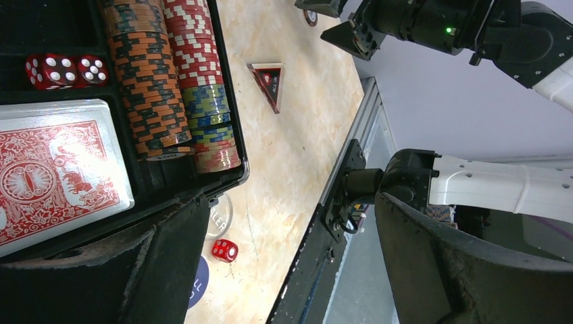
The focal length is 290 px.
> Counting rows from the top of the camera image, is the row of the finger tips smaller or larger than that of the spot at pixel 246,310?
smaller
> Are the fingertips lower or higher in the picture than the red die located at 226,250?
higher
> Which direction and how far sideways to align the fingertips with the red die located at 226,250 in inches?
left: 2.4 inches
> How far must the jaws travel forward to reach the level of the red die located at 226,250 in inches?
~1.2 inches
